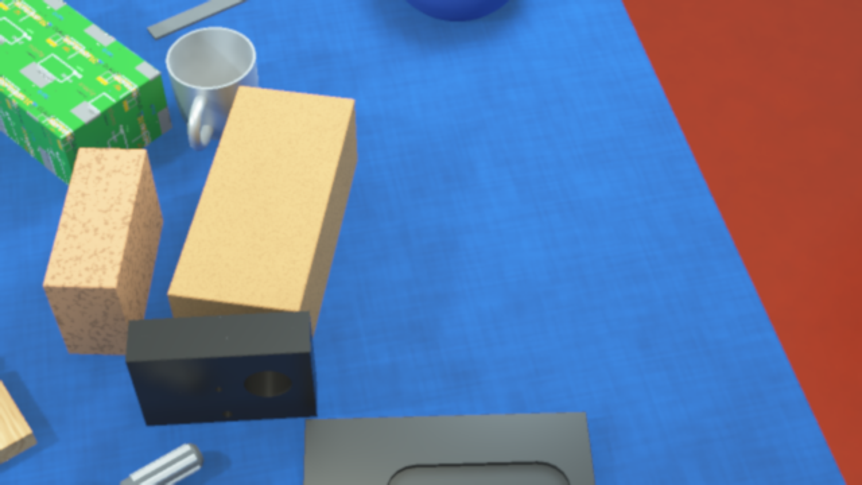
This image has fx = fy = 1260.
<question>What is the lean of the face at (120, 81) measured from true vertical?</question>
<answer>90 degrees.</answer>
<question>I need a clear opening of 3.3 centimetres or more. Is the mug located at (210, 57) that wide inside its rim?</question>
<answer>Yep.</answer>
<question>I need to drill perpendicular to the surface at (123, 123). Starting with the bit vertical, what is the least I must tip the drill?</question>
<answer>90 degrees.</answer>
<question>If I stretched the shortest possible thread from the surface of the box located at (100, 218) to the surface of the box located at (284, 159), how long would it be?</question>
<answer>3.3 centimetres.</answer>
